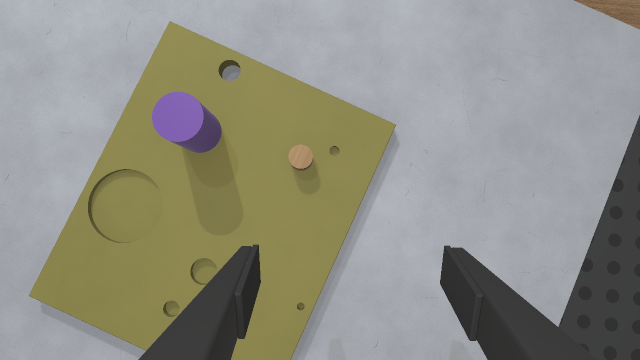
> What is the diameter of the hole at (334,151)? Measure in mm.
7 mm
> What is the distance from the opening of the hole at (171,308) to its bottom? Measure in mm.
4 mm
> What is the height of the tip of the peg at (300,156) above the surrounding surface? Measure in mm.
12 mm
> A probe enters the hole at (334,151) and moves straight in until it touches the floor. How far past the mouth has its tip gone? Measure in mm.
3 mm
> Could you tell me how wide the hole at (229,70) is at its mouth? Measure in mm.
14 mm
